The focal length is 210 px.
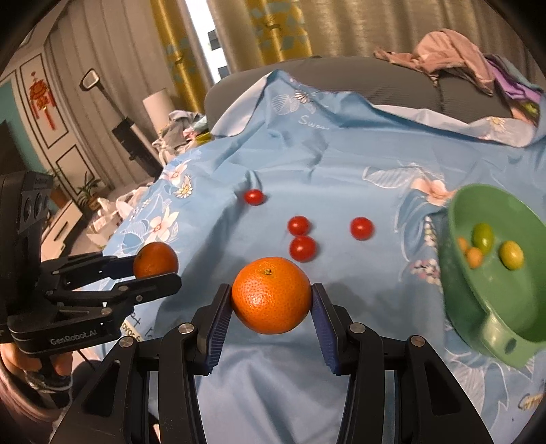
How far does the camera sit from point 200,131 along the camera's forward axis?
0.705 metres

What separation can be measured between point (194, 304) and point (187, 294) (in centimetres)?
1.5

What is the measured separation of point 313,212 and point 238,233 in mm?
114

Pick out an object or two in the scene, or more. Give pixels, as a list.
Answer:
- green bowl (491, 307)

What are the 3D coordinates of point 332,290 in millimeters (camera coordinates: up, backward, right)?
(-60, -212, 65)

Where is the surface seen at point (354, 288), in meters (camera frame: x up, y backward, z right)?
(-0.058, -0.206, 0.087)

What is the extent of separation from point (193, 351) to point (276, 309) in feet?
0.145

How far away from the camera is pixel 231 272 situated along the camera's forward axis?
0.260m

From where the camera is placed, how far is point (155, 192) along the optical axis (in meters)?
0.440

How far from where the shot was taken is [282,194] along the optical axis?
1.130 ft

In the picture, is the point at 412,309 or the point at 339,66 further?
the point at 339,66

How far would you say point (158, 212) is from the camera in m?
0.398

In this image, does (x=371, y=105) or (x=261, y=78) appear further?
(x=261, y=78)

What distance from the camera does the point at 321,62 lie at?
1.490 feet

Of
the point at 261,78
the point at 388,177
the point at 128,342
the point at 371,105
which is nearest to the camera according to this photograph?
the point at 128,342

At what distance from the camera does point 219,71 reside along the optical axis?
893mm

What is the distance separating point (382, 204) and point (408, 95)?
401 millimetres

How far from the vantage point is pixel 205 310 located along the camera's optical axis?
9.0 centimetres
